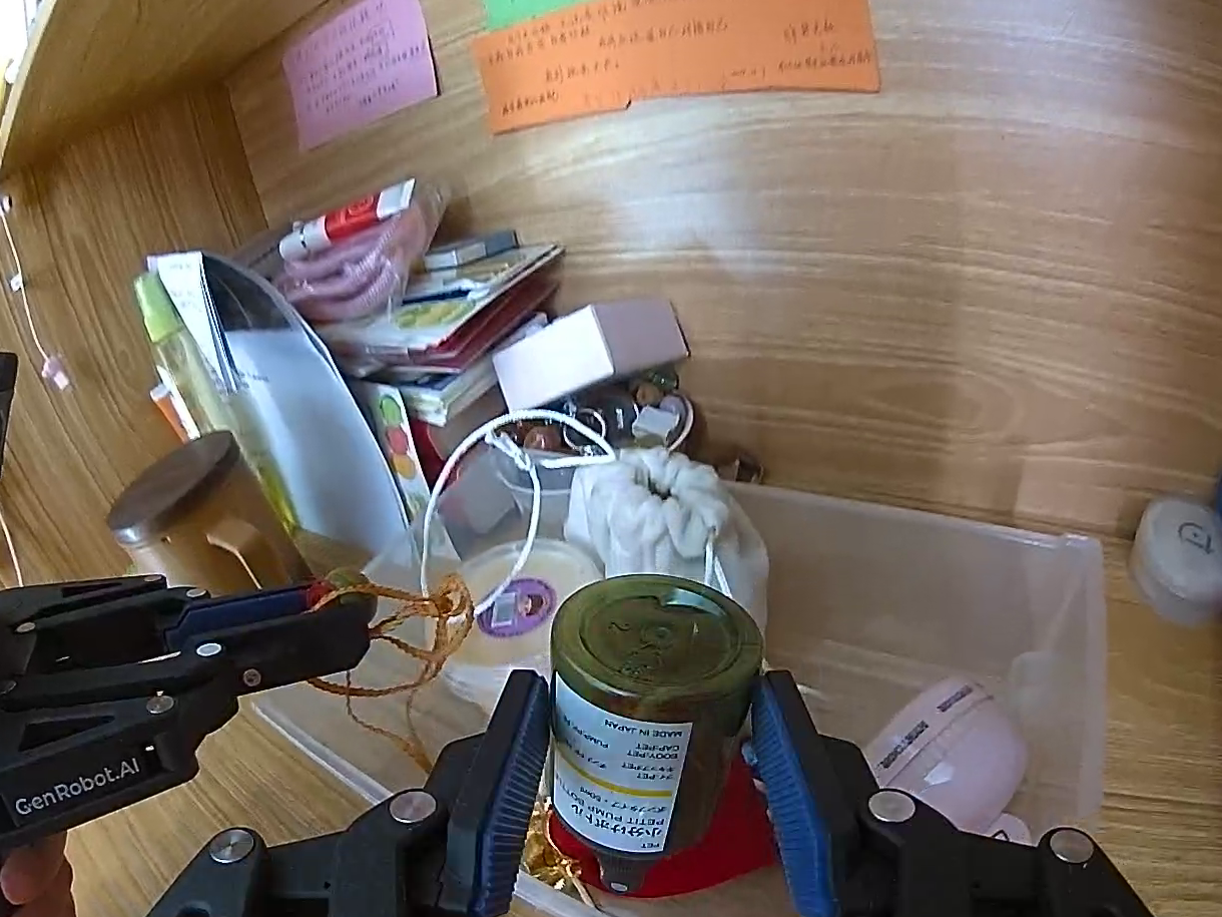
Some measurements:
**Question:** how big is the box at (613, 340) lengthwise
(Unit: centimetres)
**Answer:** 9.7

